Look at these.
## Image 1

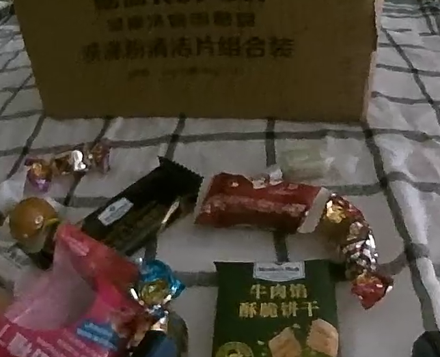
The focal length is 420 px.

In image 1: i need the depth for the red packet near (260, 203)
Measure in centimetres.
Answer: The depth is 19.0 cm.
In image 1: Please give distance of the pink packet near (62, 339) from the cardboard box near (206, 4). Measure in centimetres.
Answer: approx 18.2 cm
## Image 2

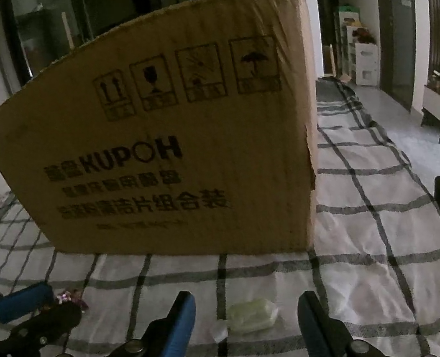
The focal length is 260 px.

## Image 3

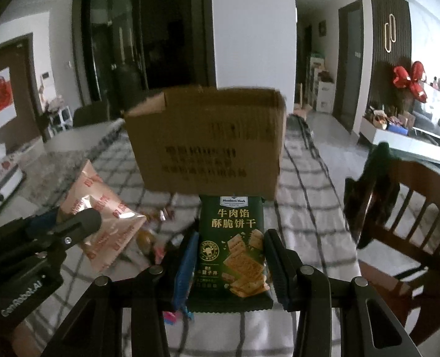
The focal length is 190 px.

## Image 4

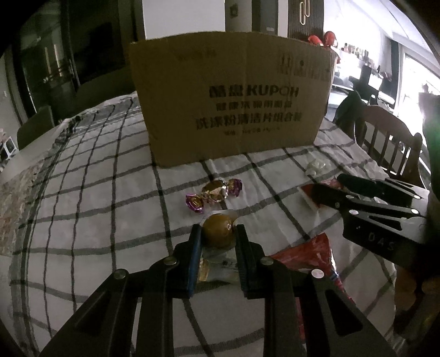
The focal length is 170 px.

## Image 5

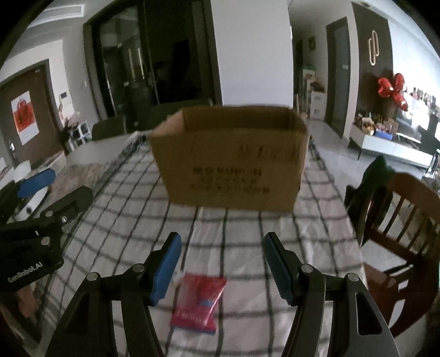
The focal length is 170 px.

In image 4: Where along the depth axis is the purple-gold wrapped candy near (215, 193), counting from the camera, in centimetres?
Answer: About 16.0 cm.
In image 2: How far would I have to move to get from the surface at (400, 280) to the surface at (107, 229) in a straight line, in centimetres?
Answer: Roughly 20.2 cm.
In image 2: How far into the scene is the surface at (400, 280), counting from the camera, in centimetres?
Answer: Roughly 11.9 cm.
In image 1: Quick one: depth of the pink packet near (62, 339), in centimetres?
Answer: The depth is 13.6 cm.
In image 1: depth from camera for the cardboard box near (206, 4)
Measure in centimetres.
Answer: 22.3 cm, roughly.
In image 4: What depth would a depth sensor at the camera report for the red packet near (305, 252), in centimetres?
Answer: 11.0 cm, roughly.
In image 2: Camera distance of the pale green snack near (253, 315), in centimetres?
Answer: Estimated at 12.7 cm.
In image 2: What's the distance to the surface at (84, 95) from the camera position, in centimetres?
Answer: 11.0 cm.
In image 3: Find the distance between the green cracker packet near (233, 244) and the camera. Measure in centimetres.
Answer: Looks like 11.4 cm.
